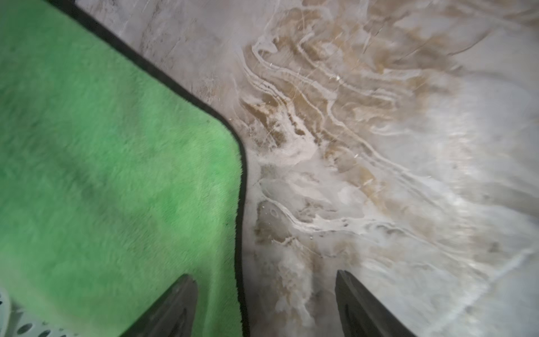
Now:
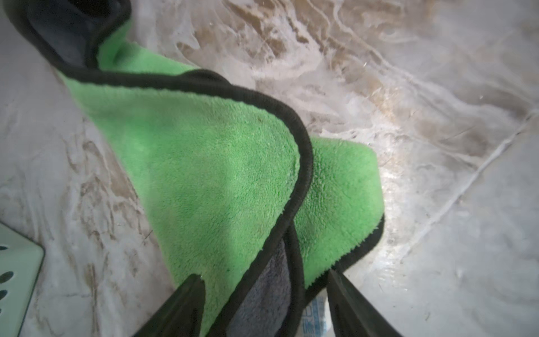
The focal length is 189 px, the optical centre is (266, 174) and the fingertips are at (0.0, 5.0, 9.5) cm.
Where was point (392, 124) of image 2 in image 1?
[384, 216]
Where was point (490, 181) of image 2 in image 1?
[506, 296]
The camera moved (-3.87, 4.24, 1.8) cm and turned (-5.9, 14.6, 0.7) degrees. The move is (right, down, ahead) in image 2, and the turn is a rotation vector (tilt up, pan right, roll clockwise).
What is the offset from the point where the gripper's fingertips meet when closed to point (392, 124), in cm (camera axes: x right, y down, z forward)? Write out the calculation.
Same point in image 1: (384, 216)
Lens distortion: small
With the camera's turn undone = (384, 216) rotated by (5.9, -14.6, -0.7) degrees = (324, 191)
Disparity in x = 324 - 392 = -68 px
Pixels from centre = 324 - 266 = 58 px
Depth = (focal length × move right - pixels from centre × move ahead) / disparity = (189 × (-3.87) - 58 × 1.8) / (-68) = (-731.43 - 104.4) / (-68) = -835.83 / (-68) = 12.3 cm
Right of the camera ≈ 8.2 cm
Down from the camera ≈ -3.1 cm
Offset = (right, down, depth) - fingertips = (8.2, -3.1, 12.3) - (0.0, 5.0, 9.5) = (8.2, -8.1, 2.8) cm
Would closing now pinch that exact spot? no
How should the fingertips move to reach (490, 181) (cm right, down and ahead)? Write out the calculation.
Same point in image 1: (506, 296)
Lens distortion: small
With the camera's turn undone = (506, 296) rotated by (5.9, -14.6, -0.7) degrees = (403, 246)
Disparity in x = 403 - 490 = -87 px
Pixels from centre = 403 - 266 = 137 px
Depth = (focal length × move right - pixels from centre × move ahead) / disparity = (189 × (-3.87) - 137 × 1.8) / (-87) = (-731.43 - 246.6) / (-87) = -978.03 / (-87) = 11.2 cm
Right of the camera = (x - centre x) × depth / focal length = (490 - 266) × 11.2 / 189 = 13.3 cm
Down from the camera = (y - centre y) × depth / focal length = (181 - 174) × 11.2 / 189 = 0.4 cm
Offset = (right, down, depth) - fingertips = (13.3, 0.4, 11.2) - (0.0, 5.0, 9.5) = (13.3, -4.6, 1.7) cm
Would closing now pinch that exact spot? no
